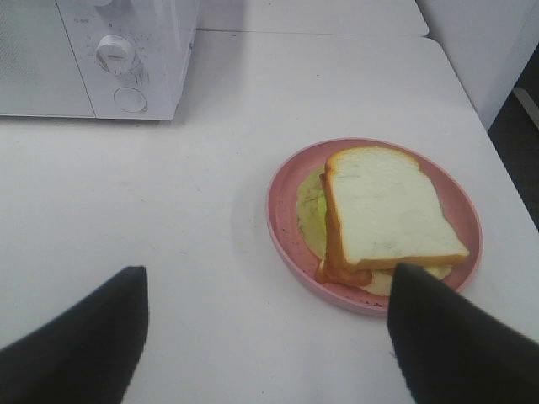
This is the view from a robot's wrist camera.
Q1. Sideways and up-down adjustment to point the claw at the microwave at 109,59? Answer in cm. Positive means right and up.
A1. [-15.6, 3.8]

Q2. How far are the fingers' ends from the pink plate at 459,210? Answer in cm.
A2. 36.2

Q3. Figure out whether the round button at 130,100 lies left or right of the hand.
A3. left

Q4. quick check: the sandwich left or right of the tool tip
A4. right

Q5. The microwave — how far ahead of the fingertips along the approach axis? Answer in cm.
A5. 35.3

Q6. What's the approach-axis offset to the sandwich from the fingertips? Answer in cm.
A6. 24.2

